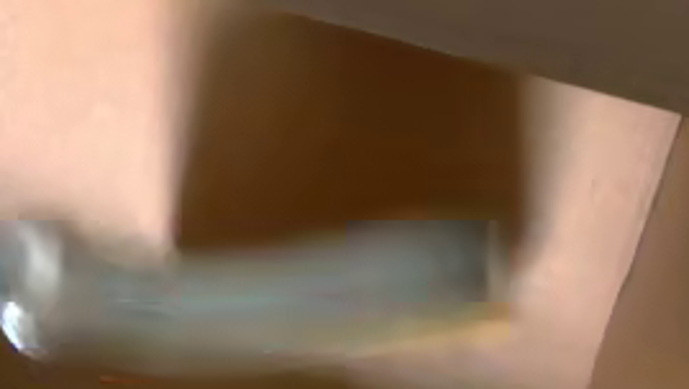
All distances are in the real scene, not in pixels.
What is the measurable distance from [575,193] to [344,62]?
57 mm

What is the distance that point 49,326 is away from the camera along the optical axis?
0.651 feet

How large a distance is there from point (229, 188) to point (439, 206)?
0.047 metres

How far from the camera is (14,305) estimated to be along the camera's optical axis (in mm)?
197

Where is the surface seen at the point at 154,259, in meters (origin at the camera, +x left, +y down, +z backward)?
(0.044, 0.015, -0.193)

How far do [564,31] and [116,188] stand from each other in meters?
0.133

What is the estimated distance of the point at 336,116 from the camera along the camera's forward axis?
181 mm

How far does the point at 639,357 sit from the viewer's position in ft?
0.539

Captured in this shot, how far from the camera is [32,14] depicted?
0.182 metres

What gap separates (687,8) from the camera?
0.079 meters

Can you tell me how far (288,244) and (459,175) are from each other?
0.136 ft

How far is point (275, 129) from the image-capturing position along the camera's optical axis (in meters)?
0.183

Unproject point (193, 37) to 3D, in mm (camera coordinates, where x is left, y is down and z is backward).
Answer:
(33, -35, -180)

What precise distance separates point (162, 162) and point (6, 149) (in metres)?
0.037

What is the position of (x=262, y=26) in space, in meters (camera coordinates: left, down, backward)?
(0.018, -0.037, -0.178)

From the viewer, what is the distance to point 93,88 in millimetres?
185

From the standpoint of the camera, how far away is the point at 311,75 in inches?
7.06

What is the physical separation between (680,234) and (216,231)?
0.097 m
